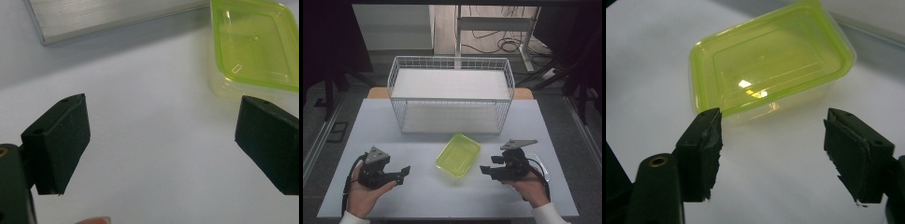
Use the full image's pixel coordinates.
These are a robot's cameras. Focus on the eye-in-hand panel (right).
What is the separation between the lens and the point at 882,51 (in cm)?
22.9

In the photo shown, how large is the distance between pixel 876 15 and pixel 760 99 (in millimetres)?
177

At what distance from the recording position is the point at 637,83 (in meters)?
0.302

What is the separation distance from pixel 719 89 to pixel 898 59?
0.198 meters

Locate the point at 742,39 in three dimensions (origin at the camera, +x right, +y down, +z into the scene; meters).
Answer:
(-0.014, -0.083, 0.233)

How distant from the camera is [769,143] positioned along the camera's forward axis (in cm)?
21.4

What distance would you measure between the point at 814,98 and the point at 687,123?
154mm

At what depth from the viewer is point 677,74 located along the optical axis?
29.2 centimetres

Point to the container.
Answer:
(770,61)

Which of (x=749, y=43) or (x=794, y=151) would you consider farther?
(x=749, y=43)

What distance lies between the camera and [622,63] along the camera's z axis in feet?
1.084

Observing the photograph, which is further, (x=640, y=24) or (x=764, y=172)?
(x=640, y=24)

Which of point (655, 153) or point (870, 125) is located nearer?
point (870, 125)

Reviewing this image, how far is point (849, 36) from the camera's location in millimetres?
249

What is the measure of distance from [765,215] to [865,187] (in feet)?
0.446

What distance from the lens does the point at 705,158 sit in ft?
0.240

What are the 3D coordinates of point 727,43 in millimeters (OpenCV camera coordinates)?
(-33, -79, 234)

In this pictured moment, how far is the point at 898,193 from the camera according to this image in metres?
0.062
